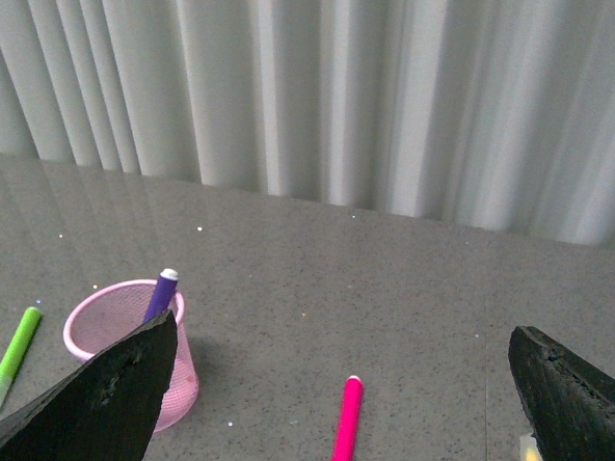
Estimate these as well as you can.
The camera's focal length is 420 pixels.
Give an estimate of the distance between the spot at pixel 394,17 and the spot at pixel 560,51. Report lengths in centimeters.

21.8 cm.

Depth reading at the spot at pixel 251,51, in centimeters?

66.0 cm.

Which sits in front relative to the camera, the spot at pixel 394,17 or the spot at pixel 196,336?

The spot at pixel 196,336.

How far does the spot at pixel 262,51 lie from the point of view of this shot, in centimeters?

63.0 cm.

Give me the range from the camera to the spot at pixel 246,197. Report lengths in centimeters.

72.1 cm.

